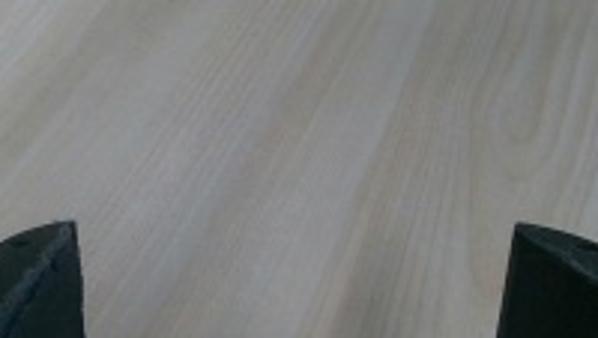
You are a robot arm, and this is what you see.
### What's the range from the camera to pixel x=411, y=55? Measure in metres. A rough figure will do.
0.21 m.

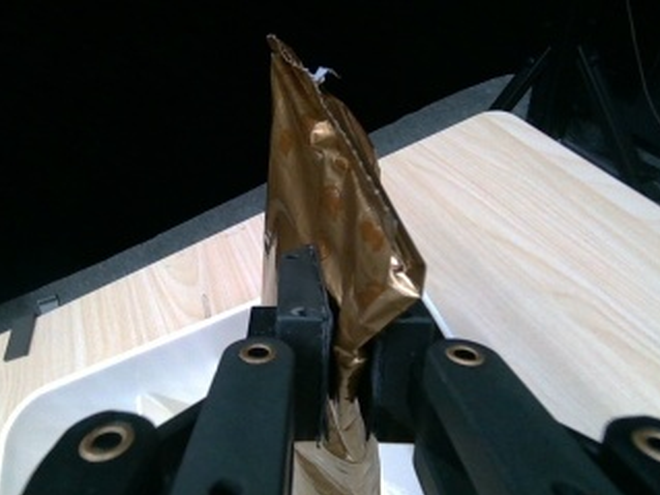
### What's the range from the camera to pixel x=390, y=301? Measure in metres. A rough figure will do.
0.08 m.

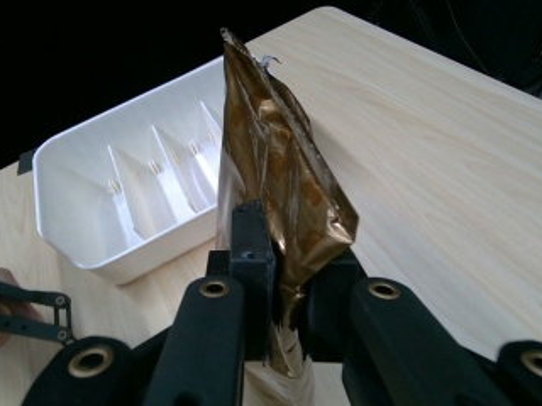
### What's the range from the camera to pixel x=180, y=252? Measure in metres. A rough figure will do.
0.33 m.

